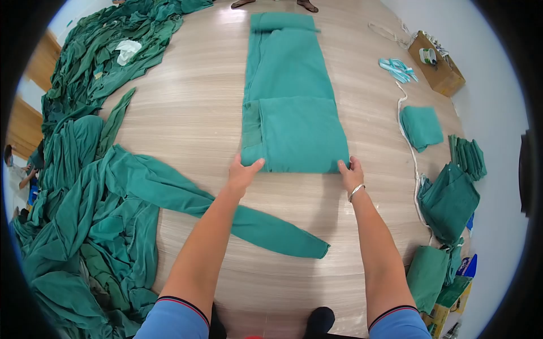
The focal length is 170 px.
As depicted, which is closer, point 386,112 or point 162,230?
point 162,230

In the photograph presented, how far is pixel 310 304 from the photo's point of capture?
42.3 centimetres

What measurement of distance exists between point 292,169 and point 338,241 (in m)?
0.263

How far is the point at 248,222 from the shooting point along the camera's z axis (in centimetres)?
48.2

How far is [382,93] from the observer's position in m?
0.571

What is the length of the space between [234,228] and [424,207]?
682mm

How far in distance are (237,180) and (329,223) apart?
30.3cm

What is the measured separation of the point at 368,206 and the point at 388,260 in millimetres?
144

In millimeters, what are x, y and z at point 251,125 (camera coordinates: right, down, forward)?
(-57, -144, 515)

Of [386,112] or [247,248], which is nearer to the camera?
[247,248]

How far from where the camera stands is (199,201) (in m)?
0.454

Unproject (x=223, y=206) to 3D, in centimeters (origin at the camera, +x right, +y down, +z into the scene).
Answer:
(-8.5, 6.2, 30.9)

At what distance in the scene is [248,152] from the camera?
461 mm

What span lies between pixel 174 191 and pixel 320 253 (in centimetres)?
45.6

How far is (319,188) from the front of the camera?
1.645 ft

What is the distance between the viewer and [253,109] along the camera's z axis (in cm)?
51.6

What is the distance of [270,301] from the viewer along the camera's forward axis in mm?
417

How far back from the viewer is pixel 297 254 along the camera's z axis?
1.468 feet

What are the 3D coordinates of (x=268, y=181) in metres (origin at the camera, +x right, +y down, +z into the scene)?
(-0.004, 0.025, 0.508)

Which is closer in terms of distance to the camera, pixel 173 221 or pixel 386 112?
pixel 173 221

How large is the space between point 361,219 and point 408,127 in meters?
0.465
